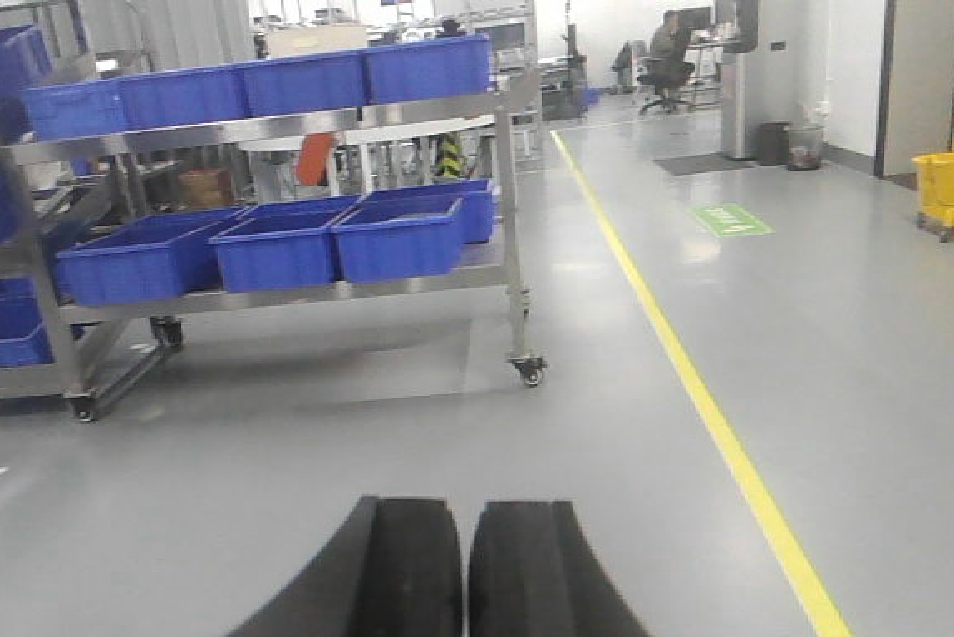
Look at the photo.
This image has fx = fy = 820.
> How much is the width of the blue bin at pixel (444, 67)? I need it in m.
0.146 m wide.
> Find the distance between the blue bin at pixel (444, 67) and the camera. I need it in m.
Maybe 2.309 m.
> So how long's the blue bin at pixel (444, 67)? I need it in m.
My estimate is 0.346 m.
